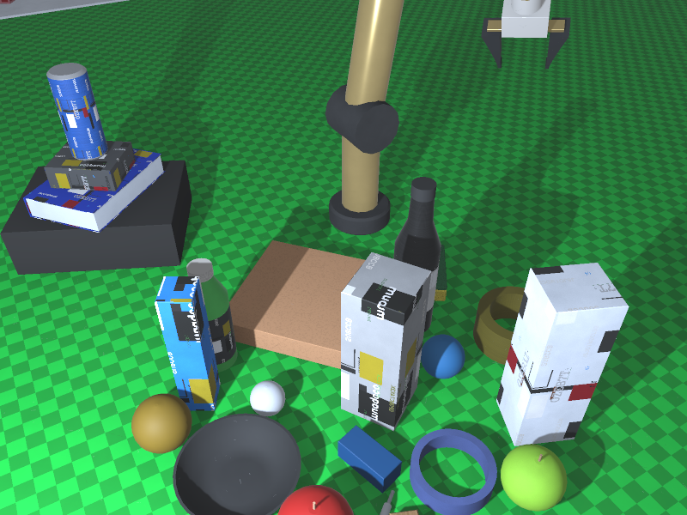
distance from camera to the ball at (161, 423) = 0.671 m
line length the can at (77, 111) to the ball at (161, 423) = 0.473 m
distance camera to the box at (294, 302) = 0.856 m
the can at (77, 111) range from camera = 0.869 m
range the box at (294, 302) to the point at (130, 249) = 0.283 m
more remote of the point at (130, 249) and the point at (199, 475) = The point at (130, 249)
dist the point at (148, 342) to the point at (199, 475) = 0.236 m
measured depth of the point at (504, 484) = 0.646 m
